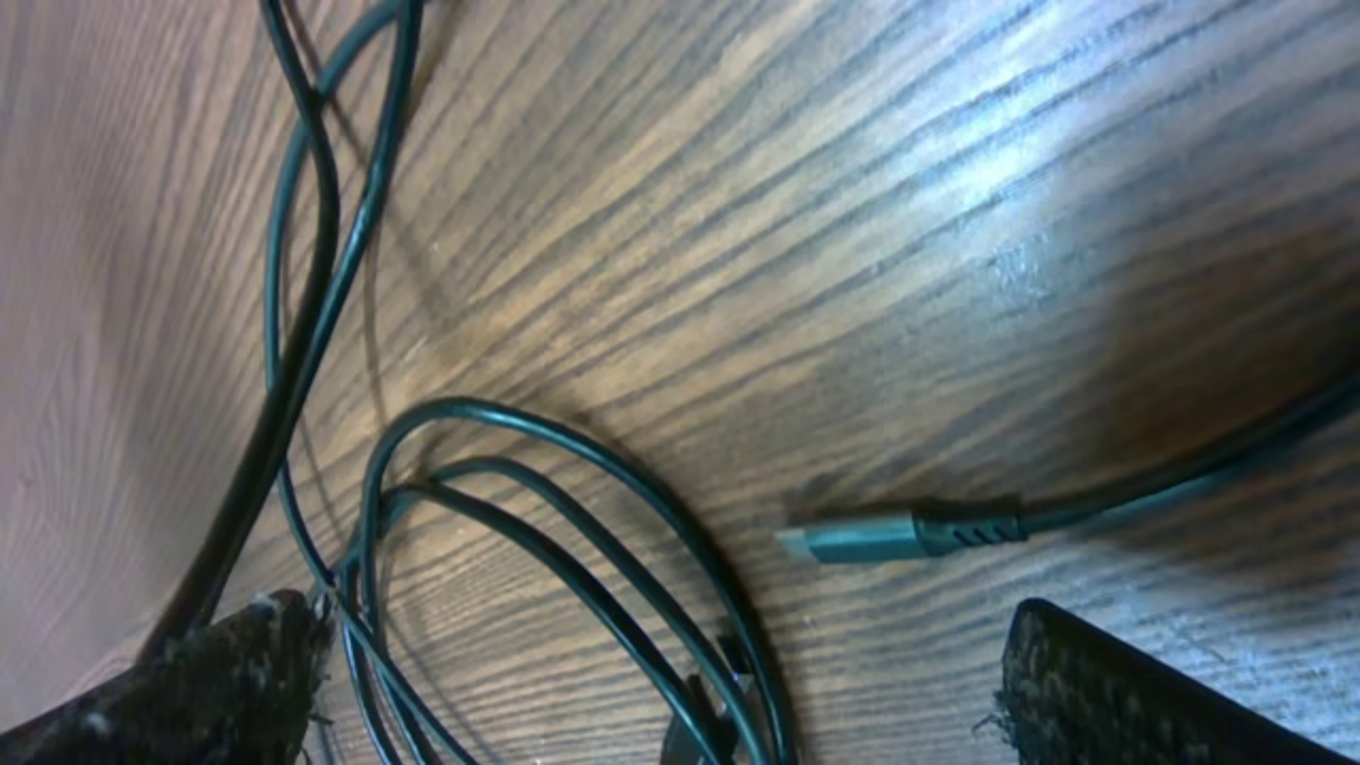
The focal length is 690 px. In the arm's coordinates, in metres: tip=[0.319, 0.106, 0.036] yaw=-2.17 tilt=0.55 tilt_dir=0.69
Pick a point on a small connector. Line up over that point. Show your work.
Small connector: at (942, 528)
Going straight down, the gripper lands at: (794, 505)
Error right in the image ~ 0.027 m
Error up in the image ~ 0.005 m (measured in the arm's xy plane; from this camera angle, the point appears below the landing spot)
Image right, in the arm's axes = (cos(yaw), sin(yaw)) = (cos(-2.17), sin(-2.17)) = (-0.564, -0.826)
Image up, in the arm's axes = (-sin(yaw), cos(yaw)) = (0.826, -0.564)
Move = error right * image right + error up * image up = 0.027 * (-0.564, -0.826) + 0.005 * (0.826, -0.564) = (-0.011, -0.025) m
New position = tip + move = (0.319, 0.106) + (-0.011, -0.025) = (0.308, 0.081) m
Length of the move = sqrt((-0.011)**2 + (-0.025)**2) = 0.027 m
Lined up to begin with (within 0.02 m)? 0.027 >= 0.02, so no
